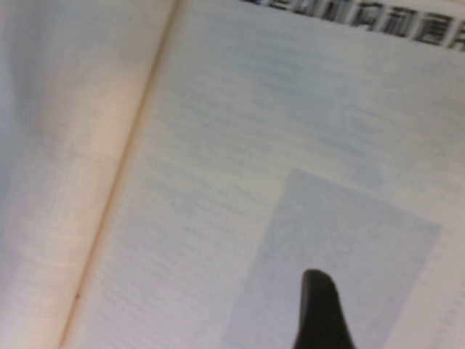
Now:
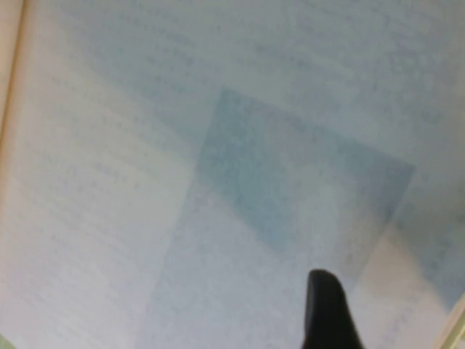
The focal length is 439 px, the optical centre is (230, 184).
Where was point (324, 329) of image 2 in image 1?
on the gripper
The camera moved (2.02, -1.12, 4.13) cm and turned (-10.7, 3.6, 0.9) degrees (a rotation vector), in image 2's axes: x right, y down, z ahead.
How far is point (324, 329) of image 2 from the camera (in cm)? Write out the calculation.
In image 1: it moves with the camera, so can't triangulate
Depth by eye ≈ 8.7 cm
